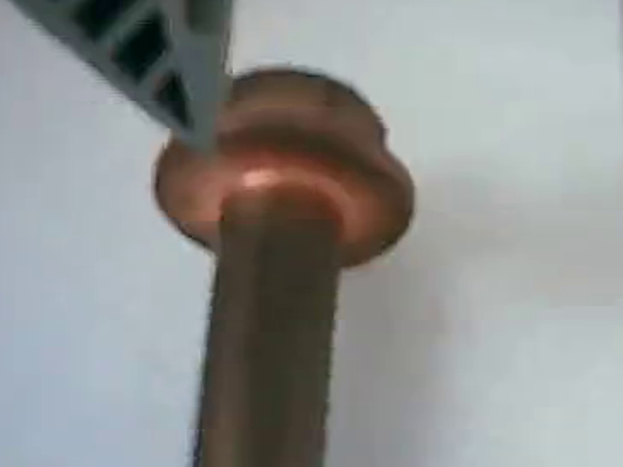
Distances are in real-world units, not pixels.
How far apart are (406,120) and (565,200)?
0.147 ft

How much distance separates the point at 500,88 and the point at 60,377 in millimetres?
106

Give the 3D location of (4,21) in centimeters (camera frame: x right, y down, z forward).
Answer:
(-4.6, -3.2, 12.1)

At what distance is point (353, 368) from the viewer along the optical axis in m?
0.181

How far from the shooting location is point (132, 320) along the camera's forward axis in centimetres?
15.8

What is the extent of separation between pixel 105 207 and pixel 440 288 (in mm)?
75

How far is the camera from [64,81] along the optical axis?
12.8 cm

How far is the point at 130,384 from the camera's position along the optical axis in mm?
168

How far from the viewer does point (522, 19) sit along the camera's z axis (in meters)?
0.141

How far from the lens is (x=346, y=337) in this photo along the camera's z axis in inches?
6.89

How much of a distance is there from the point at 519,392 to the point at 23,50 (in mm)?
142

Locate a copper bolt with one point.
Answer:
(264, 419)

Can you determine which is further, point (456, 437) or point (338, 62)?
point (456, 437)

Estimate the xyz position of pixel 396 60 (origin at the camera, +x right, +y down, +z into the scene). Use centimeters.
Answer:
(1.5, -3.1, 14.0)

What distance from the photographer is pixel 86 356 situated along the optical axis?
16.1 centimetres

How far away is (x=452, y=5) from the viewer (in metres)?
0.136

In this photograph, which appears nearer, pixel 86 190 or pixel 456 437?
pixel 86 190

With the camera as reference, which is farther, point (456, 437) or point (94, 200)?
point (456, 437)
